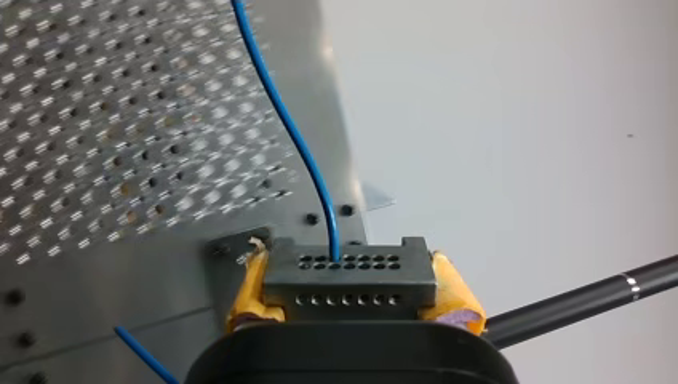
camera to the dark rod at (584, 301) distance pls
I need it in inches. 18.4 inches
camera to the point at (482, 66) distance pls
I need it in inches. 16.6 inches
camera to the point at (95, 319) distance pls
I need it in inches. 13.6 inches
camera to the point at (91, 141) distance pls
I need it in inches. 13.5 inches
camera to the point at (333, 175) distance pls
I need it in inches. 15.0 inches
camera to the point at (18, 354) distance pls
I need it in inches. 13.2 inches
